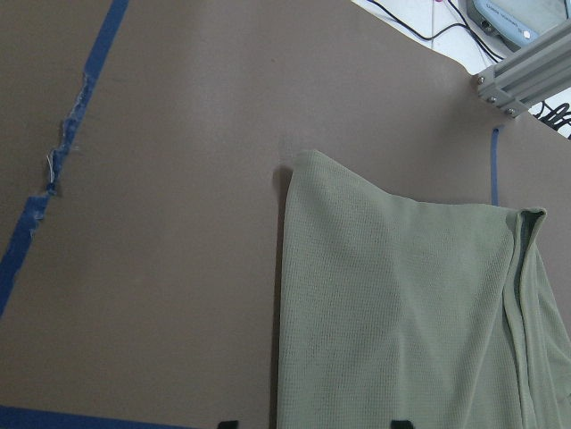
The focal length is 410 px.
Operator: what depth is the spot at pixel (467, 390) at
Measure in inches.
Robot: I'd estimate 13.7 in.
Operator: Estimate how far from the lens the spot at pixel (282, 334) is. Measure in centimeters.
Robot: Maybe 28.4 cm.
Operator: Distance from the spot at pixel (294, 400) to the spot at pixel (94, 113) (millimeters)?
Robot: They're about 227 mm apart.
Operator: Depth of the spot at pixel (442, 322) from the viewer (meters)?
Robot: I'd say 0.356 m.
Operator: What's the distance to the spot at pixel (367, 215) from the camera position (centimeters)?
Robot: 34.7 cm, roughly.
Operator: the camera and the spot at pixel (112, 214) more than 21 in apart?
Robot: no
